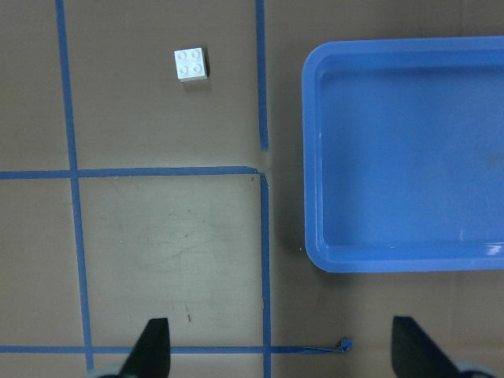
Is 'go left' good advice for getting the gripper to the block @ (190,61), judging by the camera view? yes
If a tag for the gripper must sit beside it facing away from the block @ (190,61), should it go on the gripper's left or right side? right
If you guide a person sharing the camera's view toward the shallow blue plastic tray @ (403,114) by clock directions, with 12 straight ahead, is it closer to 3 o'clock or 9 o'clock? 3 o'clock
